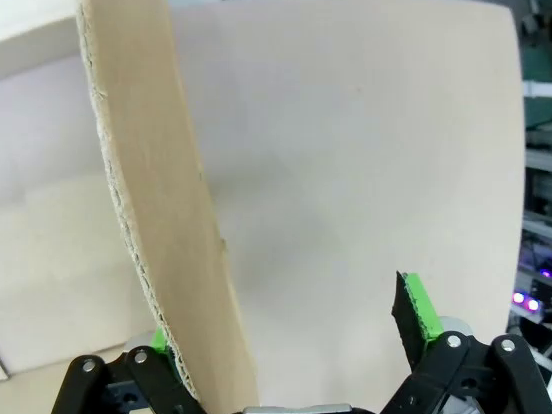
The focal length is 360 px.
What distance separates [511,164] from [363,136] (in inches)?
10.74

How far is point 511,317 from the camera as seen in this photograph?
177.2cm

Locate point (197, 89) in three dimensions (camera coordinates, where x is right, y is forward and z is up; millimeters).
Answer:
(-62, 273, 92)

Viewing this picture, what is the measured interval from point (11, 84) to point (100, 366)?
0.232 meters

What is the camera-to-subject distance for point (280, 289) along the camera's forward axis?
0.346 m

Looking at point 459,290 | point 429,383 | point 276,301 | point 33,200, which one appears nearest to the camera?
point 429,383

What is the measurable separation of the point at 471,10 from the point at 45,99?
46.0 cm

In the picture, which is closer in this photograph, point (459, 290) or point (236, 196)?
point (236, 196)

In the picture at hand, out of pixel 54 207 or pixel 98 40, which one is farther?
pixel 54 207

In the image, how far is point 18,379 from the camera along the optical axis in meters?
0.249

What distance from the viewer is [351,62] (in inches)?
12.46

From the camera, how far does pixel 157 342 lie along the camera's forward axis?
108mm

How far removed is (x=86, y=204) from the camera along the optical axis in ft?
0.833

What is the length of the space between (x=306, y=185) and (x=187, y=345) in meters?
0.232

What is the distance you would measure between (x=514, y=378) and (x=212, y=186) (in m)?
0.257

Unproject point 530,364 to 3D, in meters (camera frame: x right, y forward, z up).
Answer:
(0.071, 0.078, -0.045)

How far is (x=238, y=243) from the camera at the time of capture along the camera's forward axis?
318 mm

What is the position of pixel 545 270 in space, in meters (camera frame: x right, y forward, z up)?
(1.342, 1.451, -0.320)

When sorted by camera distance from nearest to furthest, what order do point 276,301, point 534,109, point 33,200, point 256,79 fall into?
1. point 33,200
2. point 256,79
3. point 276,301
4. point 534,109

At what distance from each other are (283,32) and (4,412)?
1.341 ft

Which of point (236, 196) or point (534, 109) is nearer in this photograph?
point (236, 196)

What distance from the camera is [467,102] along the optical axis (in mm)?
383

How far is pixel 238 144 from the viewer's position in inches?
11.68
